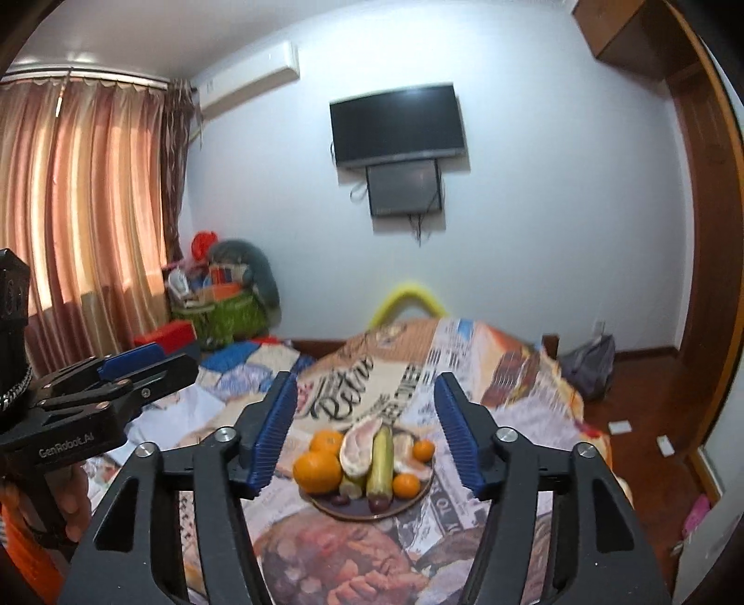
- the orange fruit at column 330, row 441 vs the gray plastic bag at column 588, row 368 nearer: The orange fruit.
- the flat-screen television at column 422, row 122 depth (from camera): 128.5 centimeters.
